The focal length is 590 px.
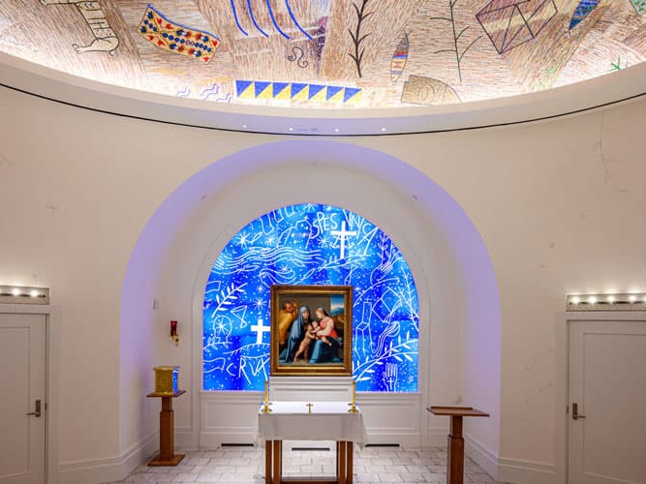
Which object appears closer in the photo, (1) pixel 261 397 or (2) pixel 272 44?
(2) pixel 272 44

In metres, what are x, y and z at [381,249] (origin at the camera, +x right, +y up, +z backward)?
(0.97, -0.12, -9.86)

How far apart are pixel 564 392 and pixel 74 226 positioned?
6.50 m

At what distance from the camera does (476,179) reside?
8108 millimetres

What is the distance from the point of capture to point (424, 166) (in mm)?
8262

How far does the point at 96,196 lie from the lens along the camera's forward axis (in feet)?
24.3

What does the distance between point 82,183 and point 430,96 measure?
464cm

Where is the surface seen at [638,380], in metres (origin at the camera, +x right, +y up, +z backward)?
(3.64, -1.60, -6.89)

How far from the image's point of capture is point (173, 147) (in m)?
7.91

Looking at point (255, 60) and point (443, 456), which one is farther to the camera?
point (443, 456)

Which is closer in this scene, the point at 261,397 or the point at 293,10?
the point at 293,10

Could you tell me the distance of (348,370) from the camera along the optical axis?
31.1 feet

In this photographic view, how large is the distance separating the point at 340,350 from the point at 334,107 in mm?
3900

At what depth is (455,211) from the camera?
8.41 m

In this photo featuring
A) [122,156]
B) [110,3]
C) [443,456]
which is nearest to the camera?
[110,3]

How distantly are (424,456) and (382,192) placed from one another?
4236 millimetres

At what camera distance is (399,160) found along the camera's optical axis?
834cm

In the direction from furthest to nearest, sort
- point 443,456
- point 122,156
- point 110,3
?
point 443,456 → point 122,156 → point 110,3

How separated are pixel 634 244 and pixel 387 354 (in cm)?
418

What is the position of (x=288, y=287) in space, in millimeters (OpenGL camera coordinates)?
(-569, -732, -9501)

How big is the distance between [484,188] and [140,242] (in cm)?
473

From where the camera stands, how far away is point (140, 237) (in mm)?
7750

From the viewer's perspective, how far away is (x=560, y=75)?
23.8 ft
